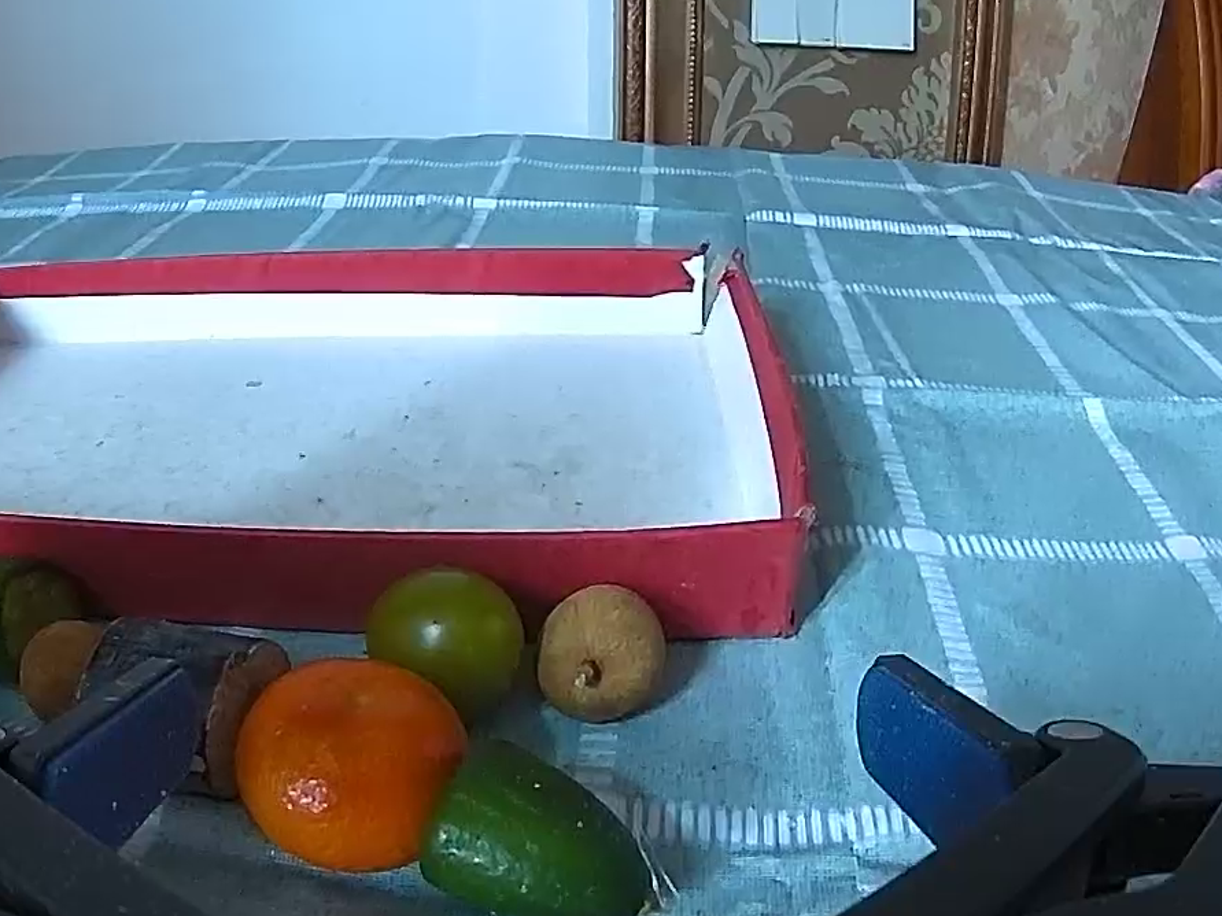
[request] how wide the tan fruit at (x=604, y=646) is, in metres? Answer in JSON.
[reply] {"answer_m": 0.027}
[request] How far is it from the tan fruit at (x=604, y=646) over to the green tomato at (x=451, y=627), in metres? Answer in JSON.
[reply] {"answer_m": 0.032}
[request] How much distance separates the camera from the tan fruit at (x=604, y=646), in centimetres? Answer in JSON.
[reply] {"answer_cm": 21.3}
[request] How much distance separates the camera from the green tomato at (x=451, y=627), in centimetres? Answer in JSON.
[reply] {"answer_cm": 20.7}
